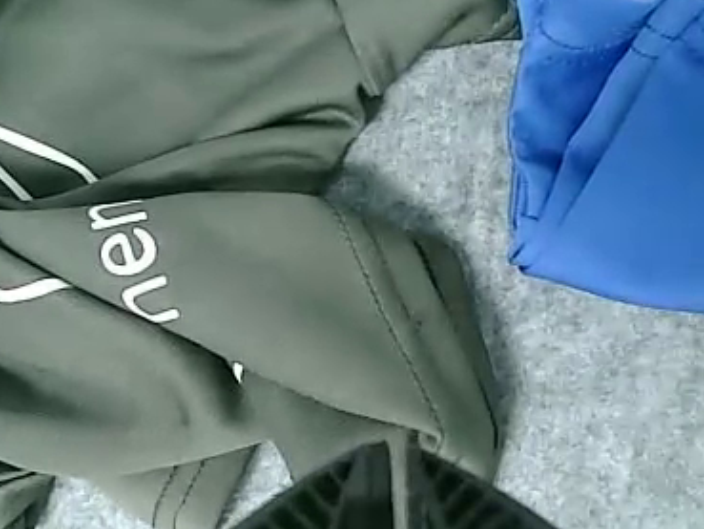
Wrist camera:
So how far away from us is the spot at (x=447, y=405) in this picture? Tell me briefly.
It's about 7.4 inches away.

Let me check the distance from the green shirt at (x=161, y=243) to the spot at (x=166, y=316). Tell me briefly.
Approximately 0.6 inches.

From the camera, how far is the green shirt at (x=161, y=243)? Tell me briefly.
The depth is 7.5 inches.

How far is the spot at (x=594, y=526) located from the spot at (x=447, y=405)? Tell me briefly.
Around 2.2 inches, point to point.

i need the depth for the spot at (x=166, y=316)
Tell me briefly.
Its depth is about 7.5 inches.

Range to the spot at (x=579, y=237)? Tell me briefly.
Estimated at 7.5 inches.

